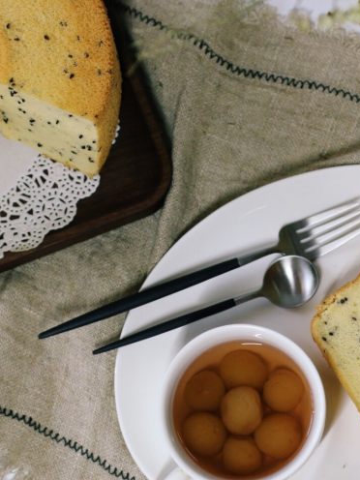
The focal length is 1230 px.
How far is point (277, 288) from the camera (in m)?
0.714
